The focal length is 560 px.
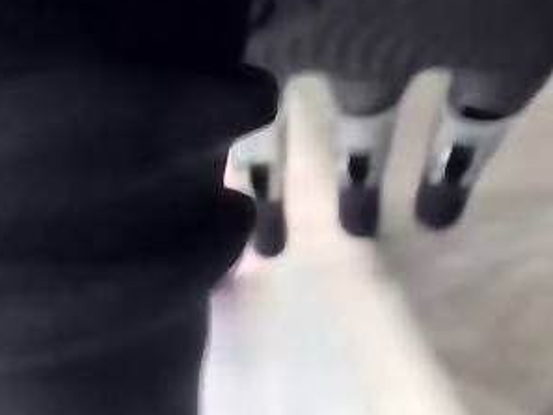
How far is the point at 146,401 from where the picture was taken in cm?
5.8

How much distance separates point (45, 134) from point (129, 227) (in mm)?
11

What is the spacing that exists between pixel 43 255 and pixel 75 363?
11 millimetres

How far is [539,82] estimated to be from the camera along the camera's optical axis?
0.112m

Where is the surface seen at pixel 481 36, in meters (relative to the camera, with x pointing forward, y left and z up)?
(0.091, -0.032, 0.026)

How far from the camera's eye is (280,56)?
0.090 m

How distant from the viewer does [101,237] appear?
52mm

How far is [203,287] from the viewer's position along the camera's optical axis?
0.189 ft

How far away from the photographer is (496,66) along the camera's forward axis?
99 mm

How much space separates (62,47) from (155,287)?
22 millimetres

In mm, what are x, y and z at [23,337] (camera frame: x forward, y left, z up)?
(50, 22, -12)

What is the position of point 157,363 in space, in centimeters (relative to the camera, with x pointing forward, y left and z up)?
(5.8, 1.2, -1.6)

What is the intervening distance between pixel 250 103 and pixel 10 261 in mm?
27

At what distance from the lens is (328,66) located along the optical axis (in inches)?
3.79

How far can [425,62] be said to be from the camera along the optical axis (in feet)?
0.315

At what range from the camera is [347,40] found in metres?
0.088
